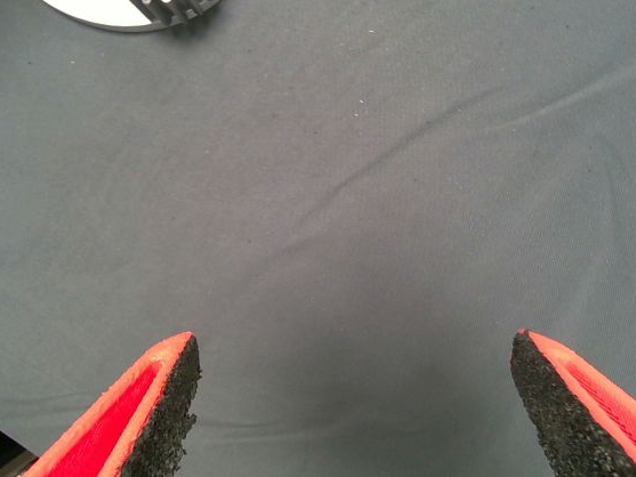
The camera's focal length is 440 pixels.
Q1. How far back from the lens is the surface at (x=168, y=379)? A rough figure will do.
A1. It's 0.08 metres away.

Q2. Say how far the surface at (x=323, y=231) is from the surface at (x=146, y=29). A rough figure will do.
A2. I'd say 0.13 metres.

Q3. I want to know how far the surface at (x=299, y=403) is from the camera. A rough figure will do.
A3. I'd say 0.23 metres.

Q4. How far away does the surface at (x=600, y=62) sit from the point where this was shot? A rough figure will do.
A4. Maybe 0.21 metres.

